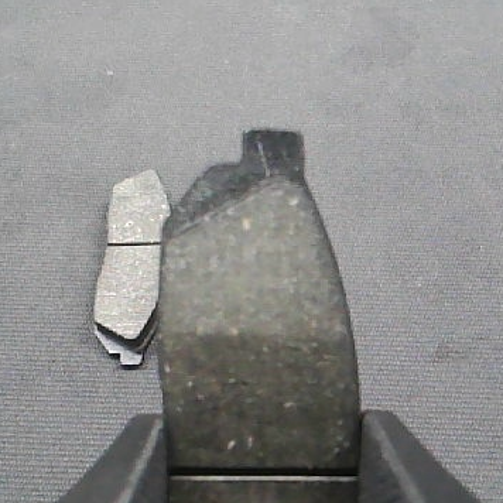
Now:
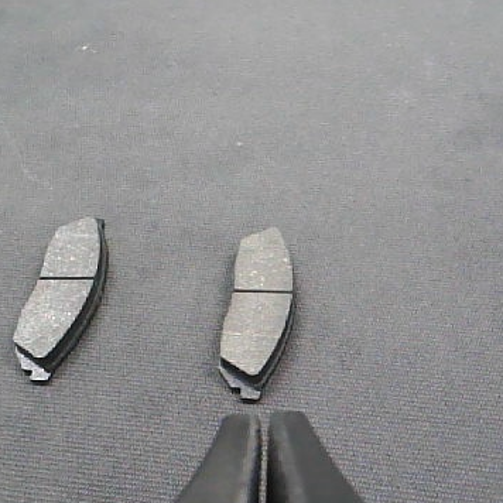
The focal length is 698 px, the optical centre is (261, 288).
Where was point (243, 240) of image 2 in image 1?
[116, 187]
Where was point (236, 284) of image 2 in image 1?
[110, 237]
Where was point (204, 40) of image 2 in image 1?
out of view
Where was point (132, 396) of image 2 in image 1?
out of view
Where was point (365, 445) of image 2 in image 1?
hidden
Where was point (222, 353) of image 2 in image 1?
[97, 317]
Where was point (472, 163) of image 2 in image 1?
[363, 85]
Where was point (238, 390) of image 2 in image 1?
[117, 356]
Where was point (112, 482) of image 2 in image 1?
out of view
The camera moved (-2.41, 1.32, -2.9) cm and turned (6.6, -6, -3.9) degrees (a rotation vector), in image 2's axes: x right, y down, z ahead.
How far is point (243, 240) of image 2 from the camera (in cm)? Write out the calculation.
Same point in image 1: (116, 187)
Lens distortion: small
With the camera's turn undone = (116, 187) rotated by (-6.6, 6, 3.9) degrees = (196, 262)
Disparity in x = 196 - 243 = -47 px
Pixels from centre = 196 - 261 = -65 px
Depth = (focal length * move right - pixels from centre * move ahead) / disparity = (698 * (-2.41) - (-65) * (-2.9)) / (-47) = (-1682.18 - 188.5) / (-47) = -1870.68 / (-47) = 39.8 cm
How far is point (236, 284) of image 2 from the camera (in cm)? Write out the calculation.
Same point in image 1: (110, 237)
Lens distortion: small
With the camera's turn undone = (110, 237) rotated by (-6.6, 6, 3.9) degrees = (186, 310)
Disparity in x = 186 - 236 = -50 px
Pixels from centre = 186 - 261 = -75 px
Depth = (focal length * move right - pixels from centre * move ahead) / disparity = (698 * (-2.41) - (-75) * (-2.9)) / (-50) = (-1682.18 - 217.5) / (-50) = -1899.68 / (-50) = 38.0 cm
